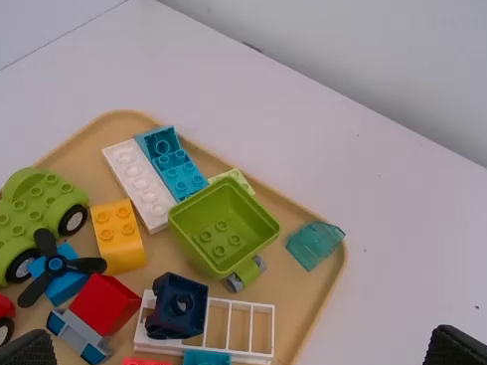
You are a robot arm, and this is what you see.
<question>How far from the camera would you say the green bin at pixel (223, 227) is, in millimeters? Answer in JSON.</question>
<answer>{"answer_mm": 313}</answer>
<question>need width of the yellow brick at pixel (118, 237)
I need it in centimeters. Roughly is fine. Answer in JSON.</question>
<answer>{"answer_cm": 3}</answer>
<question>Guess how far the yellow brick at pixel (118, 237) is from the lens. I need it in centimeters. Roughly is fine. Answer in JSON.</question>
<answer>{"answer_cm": 30}</answer>
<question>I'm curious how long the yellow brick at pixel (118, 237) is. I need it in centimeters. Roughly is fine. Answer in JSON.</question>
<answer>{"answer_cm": 6}</answer>
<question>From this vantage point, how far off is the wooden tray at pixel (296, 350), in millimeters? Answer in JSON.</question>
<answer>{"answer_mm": 288}</answer>
